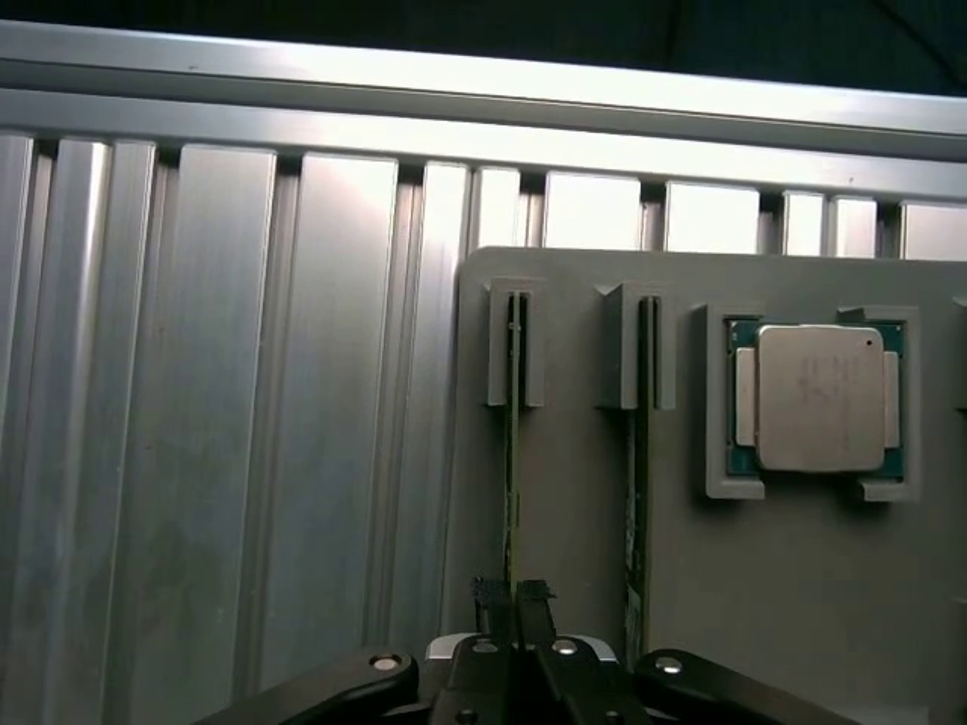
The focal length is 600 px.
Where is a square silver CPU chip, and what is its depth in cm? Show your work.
Location: (821, 396)
Edges: (820, 325), (820, 472)
Size in pixels = 472 - 325 = 147 px
True size: about 4.3 cm
Depth = focal length * true size / size in pixels = 600 * 4.3 / 147 = 17.6 cm
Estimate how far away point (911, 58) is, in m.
1.117
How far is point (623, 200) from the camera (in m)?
0.195
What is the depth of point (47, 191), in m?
0.192
